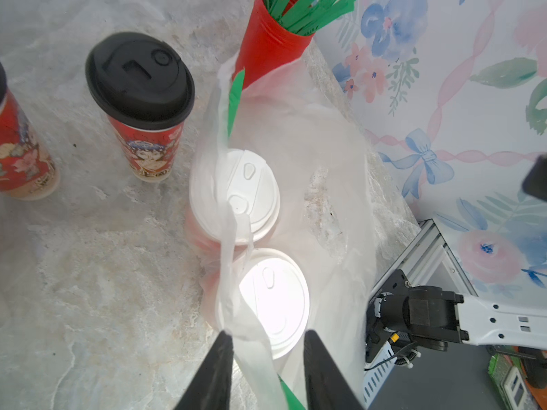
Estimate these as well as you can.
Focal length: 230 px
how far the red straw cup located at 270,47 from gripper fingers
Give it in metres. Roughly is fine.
0.40 m
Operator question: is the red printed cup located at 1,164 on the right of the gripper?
no
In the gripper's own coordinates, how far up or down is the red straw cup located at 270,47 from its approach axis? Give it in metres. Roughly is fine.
up 0.14 m
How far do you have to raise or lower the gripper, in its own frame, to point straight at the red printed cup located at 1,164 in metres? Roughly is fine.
up 0.03 m
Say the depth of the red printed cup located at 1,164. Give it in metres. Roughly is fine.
0.21 m
